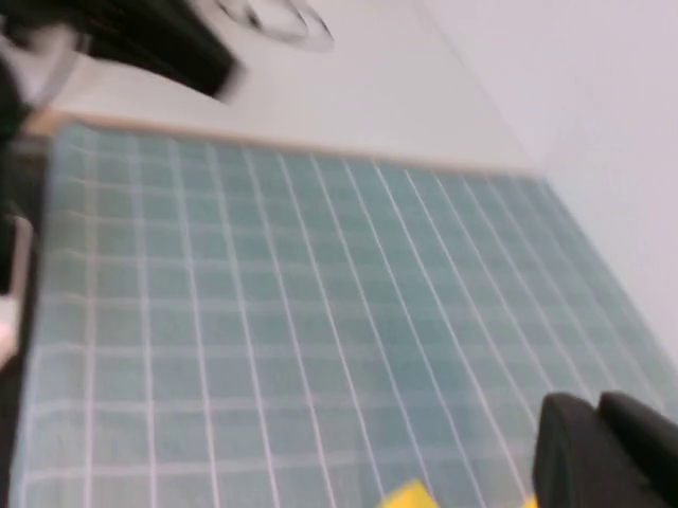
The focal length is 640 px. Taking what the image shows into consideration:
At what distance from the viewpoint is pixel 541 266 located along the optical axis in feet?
2.379

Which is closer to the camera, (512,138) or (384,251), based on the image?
(384,251)

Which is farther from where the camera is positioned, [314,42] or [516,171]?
[314,42]

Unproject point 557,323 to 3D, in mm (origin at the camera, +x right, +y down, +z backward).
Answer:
(231, 63, -656)

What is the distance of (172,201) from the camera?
611 millimetres

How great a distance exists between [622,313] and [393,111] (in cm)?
38.3

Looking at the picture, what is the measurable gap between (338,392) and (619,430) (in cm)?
41.3

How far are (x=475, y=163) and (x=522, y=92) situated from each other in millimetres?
167

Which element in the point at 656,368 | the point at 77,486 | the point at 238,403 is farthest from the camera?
the point at 656,368

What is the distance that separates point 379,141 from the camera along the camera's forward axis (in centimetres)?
80.0

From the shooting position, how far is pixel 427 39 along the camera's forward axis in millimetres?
1050

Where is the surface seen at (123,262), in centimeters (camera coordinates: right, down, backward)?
(-17.3, 0.1, -53.7)

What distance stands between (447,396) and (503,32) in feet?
2.069

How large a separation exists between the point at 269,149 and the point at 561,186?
0.400 metres

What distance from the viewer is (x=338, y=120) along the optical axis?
31.62 inches

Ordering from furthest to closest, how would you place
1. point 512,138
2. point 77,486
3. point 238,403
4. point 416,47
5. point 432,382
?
point 416,47 > point 512,138 > point 432,382 > point 238,403 > point 77,486

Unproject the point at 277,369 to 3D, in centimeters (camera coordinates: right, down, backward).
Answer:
(-4.2, 8.5, -50.2)

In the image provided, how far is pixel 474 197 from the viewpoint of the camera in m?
0.785

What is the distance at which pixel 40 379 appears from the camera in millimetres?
439

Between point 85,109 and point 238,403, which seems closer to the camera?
point 238,403

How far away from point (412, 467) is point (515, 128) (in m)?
0.610

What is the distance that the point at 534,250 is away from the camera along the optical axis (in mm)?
743

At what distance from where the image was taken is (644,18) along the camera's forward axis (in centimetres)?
73.3
